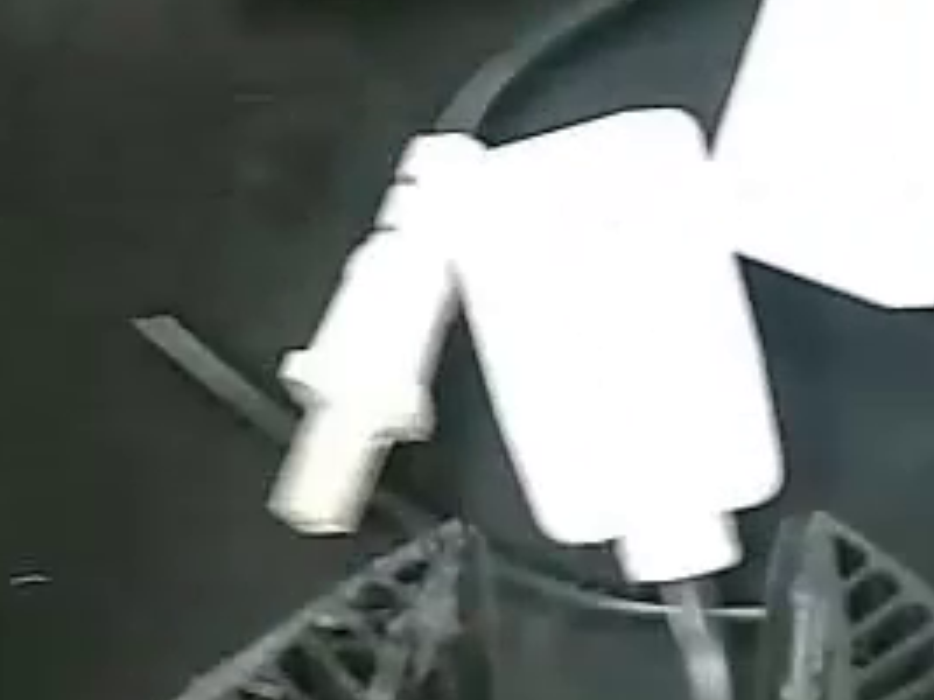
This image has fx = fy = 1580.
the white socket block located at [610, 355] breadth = 3.2 cm
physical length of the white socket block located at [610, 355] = 5.5 cm
